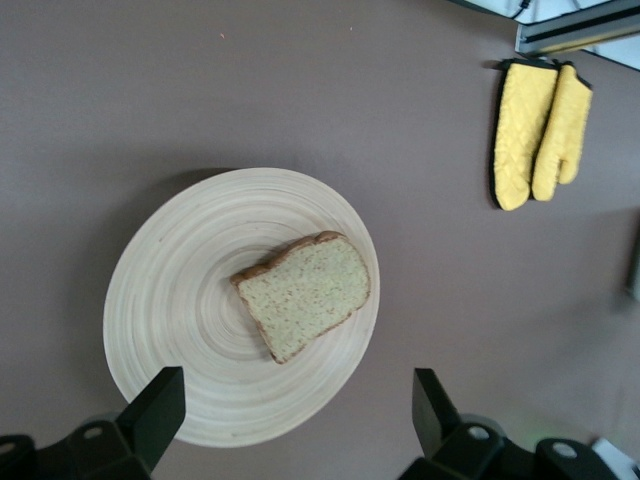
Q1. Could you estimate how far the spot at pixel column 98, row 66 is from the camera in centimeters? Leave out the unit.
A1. 32.9

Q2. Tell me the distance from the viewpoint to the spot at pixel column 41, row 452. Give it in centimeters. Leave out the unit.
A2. 10.3

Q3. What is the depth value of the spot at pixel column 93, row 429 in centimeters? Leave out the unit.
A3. 10.3

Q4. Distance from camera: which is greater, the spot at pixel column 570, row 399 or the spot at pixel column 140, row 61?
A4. spot at pixel column 570, row 399

